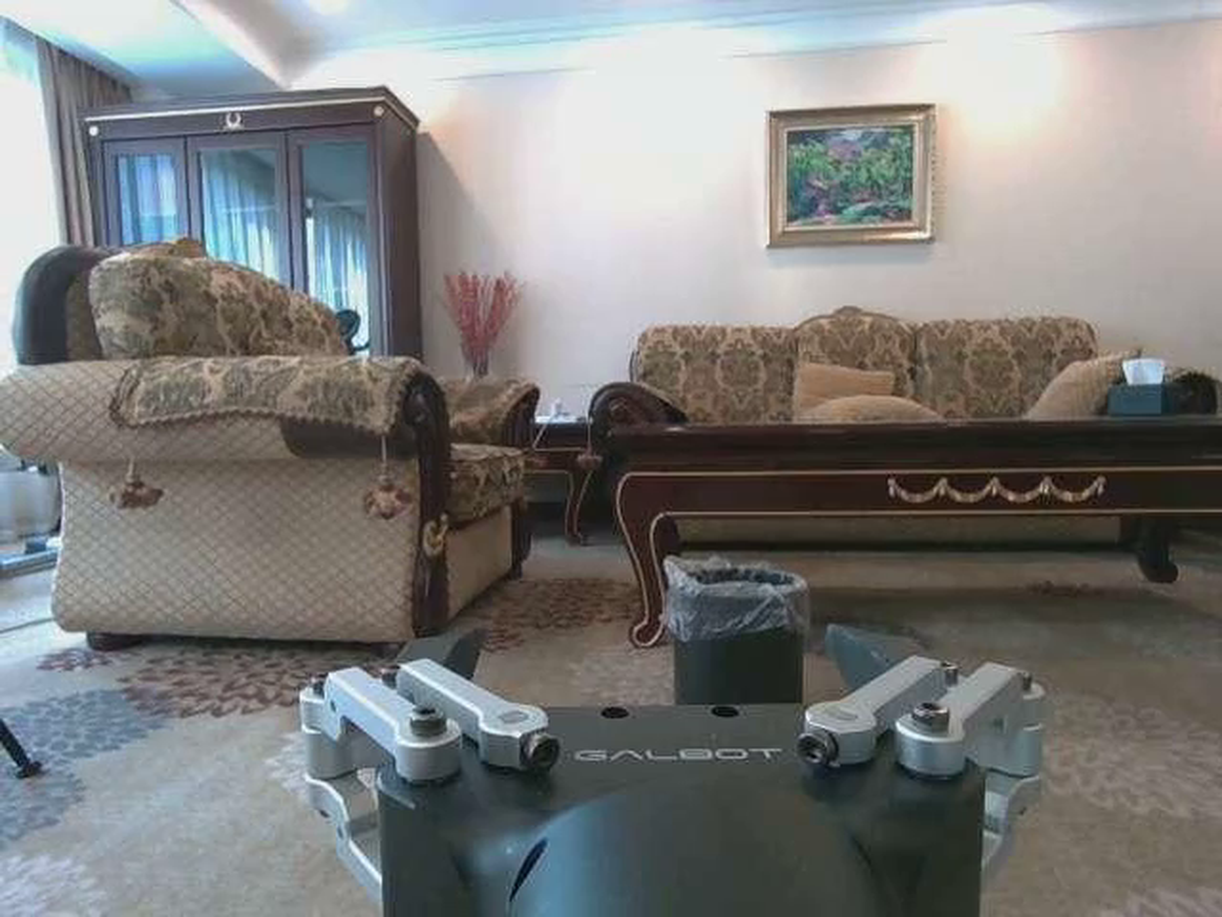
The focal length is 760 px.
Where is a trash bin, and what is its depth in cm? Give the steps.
Location: (736, 616)
Edge pixels: (669, 631), (806, 631)
Size in pixels = 806 − 669 = 137 px
Physical size ≈ 21.9 cm
Depth = focal length × physical size ÷ size in pixels = 760 × 21.9 ÷ 137 = 121.5 cm
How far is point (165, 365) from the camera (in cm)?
159.9
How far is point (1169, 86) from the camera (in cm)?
350.9
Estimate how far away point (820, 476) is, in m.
1.70
